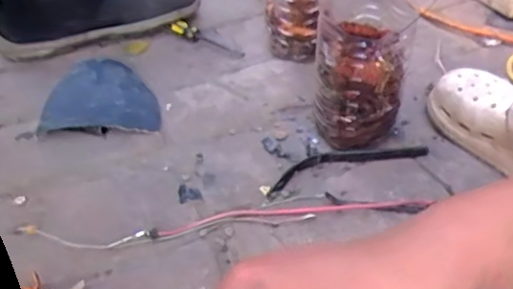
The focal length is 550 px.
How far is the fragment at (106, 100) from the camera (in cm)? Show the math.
Endpoints: (40, 115), (161, 113)
True size ≈ 14.8 cm
Apparent size = √((161 - 40)² + (115 - 113)²) = 121 px
Distance = focal length · true size / apparent size = 550 · 14.8 / 121 = 67.3 cm
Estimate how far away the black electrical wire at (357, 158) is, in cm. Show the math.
Endpoints: (268, 192), (428, 148)
True size ≈ 18.6 cm
Apparent size = √((428 - 268)² + (192 - 148)²) = 166 px
Distance = focal length · true size / apparent size = 550 · 18.6 / 166 = 61.6 cm
